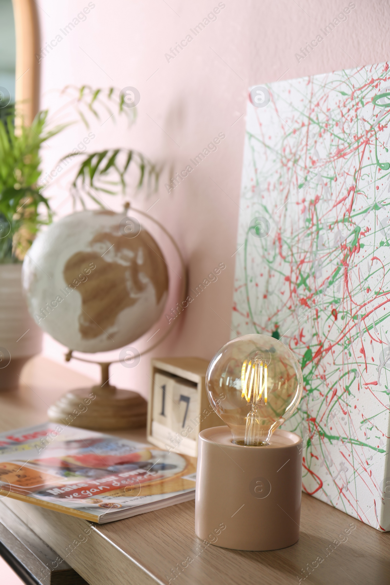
the pink ceramic lamp base seen at 248,491 to the glowing light bulb seen at 254,386 straight line: 96 mm
camera range to the globe: 1103 mm
the glowing light bulb camera range: 833 mm
the wooden block calendar depth estimate: 1065 mm
more distant of the spot at 355,272 / the globe's wooden base seen at 100,409: The globe's wooden base seen at 100,409
